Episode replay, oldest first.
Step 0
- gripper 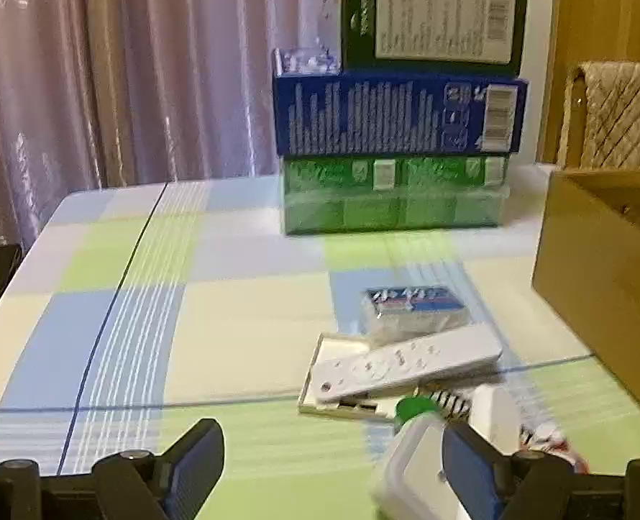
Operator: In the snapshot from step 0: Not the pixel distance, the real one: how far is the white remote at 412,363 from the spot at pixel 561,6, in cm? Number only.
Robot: 64.7
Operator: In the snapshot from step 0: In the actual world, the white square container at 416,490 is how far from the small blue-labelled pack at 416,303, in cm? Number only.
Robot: 19.6
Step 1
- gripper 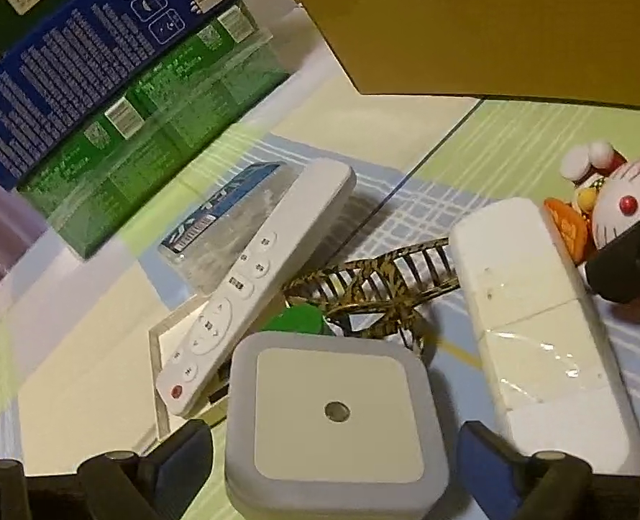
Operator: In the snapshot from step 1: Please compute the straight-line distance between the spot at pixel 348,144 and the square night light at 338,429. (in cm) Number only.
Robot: 24.0
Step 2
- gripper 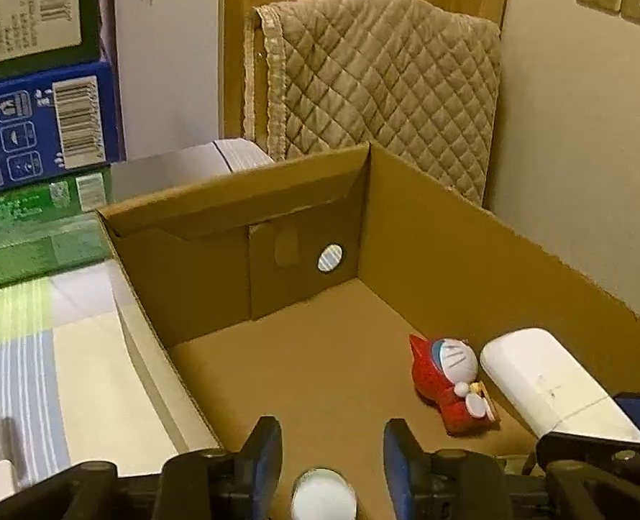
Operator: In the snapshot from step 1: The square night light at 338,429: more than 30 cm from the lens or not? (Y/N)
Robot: N.
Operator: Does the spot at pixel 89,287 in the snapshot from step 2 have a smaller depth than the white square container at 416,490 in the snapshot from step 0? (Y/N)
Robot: N.
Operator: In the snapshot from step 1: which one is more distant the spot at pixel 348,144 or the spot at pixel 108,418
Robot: spot at pixel 348,144
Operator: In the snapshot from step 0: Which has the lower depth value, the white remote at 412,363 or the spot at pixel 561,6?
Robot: white remote at 412,363
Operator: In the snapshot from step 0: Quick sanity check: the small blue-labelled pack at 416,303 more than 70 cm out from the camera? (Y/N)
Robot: N.
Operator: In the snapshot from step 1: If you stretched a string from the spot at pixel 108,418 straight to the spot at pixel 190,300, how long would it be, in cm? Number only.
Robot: 8.4
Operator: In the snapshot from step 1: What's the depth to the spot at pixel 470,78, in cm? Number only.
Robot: 30.0
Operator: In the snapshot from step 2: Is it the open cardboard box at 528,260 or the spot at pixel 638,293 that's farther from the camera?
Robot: spot at pixel 638,293
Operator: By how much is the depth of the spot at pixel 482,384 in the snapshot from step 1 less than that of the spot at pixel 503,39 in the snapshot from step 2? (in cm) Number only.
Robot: 67.2
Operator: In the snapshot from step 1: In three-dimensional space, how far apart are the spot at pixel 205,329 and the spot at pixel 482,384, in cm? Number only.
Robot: 13.7
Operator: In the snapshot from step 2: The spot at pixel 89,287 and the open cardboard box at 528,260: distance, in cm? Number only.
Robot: 35.7
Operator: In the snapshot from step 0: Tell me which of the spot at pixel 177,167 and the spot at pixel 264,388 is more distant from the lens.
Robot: spot at pixel 177,167
